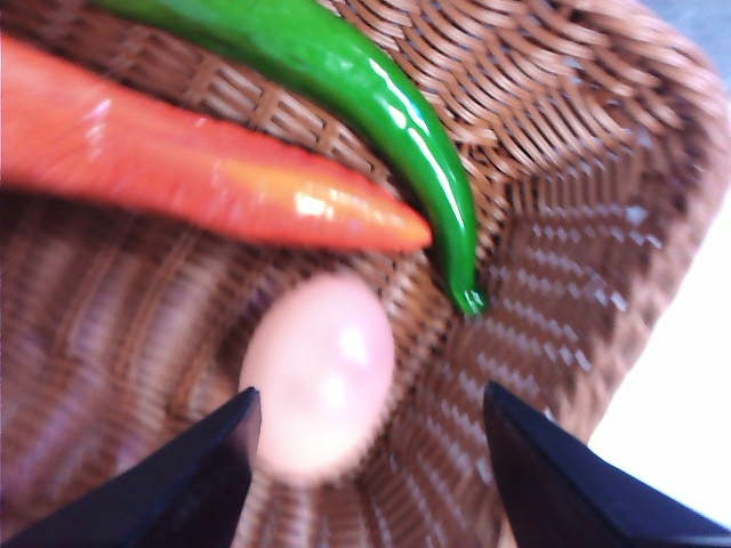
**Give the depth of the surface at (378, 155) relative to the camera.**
Roughly 17.3 centimetres from the viewpoint.

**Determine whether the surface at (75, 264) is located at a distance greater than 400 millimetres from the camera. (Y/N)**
N

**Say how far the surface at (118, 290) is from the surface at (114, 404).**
The distance is about 3.8 centimetres.

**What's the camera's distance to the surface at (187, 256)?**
That's 17.1 centimetres.

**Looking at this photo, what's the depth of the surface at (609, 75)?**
The surface at (609, 75) sits about 14.3 centimetres away.

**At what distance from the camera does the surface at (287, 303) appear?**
Roughly 15.1 centimetres from the viewpoint.

